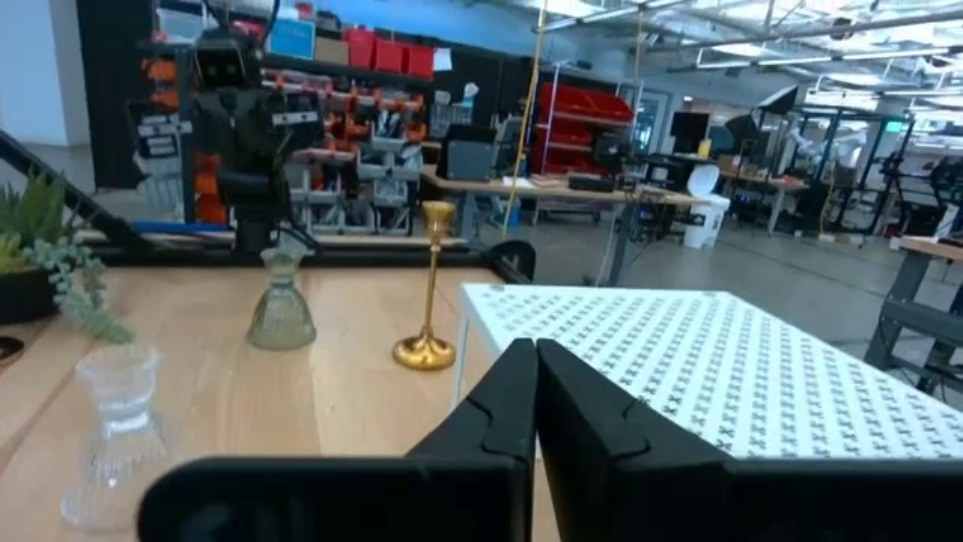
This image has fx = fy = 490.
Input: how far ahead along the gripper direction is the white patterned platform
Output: Along the tool axis, the white patterned platform sits beyond the tool tip by 11.8 cm.
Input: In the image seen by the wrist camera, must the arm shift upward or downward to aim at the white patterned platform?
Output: Seen from the hand camera, aiming at the white patterned platform calls for a shift down.
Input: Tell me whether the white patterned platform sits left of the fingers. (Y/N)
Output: N
